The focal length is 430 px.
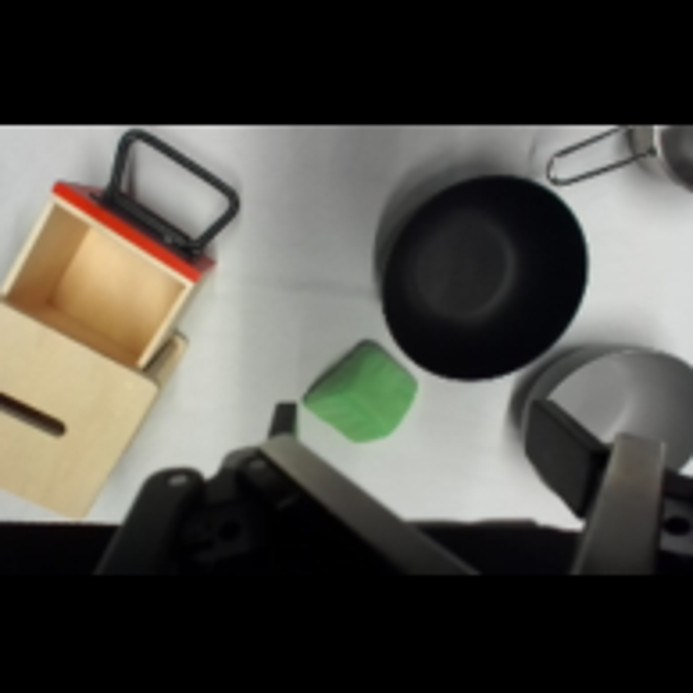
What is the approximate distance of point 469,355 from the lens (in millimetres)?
437

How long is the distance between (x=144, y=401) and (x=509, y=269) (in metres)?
0.361

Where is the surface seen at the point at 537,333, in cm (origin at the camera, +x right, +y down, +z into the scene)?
(18.3, -1.2, 42.4)

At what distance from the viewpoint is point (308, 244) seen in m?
0.416

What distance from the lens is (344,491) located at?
0.288 ft

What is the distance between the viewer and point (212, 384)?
456mm

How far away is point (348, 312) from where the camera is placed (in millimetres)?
444

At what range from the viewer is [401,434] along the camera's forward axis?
0.499 metres

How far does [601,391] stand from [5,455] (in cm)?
59.4

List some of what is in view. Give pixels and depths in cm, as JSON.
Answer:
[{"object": "box", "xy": [37, 405], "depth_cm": 33.6}, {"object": "grey metal bowl", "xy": [630, 398], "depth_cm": 50.4}]

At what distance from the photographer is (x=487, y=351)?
437mm

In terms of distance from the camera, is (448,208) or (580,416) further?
(580,416)

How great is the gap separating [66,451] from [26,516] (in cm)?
22.1

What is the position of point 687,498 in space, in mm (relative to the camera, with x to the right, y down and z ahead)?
(81, 36, 106)

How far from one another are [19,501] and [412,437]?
461 mm

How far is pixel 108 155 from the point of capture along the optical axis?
0.372 metres

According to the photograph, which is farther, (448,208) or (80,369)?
(448,208)

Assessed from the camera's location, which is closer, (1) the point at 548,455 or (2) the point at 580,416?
(1) the point at 548,455
